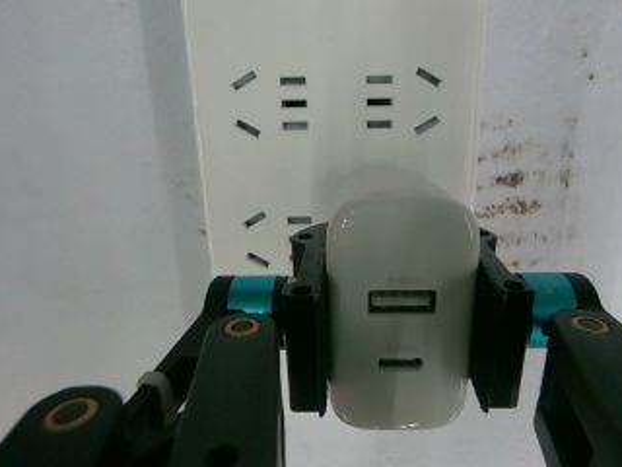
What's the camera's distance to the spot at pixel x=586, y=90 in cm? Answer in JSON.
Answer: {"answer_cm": 14.4}
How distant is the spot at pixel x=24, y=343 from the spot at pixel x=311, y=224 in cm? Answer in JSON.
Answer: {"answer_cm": 14.5}
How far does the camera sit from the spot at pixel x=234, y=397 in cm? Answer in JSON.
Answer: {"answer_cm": 5.5}
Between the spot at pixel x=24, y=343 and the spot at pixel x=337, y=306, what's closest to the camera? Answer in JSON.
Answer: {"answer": "spot at pixel x=337, y=306"}
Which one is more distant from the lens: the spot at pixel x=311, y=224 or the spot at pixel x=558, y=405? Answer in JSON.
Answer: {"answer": "spot at pixel x=311, y=224"}
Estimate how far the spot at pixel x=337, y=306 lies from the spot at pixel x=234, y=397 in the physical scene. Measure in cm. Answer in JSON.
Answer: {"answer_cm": 3.6}
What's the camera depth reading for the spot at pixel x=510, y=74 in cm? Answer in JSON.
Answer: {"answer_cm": 14.4}
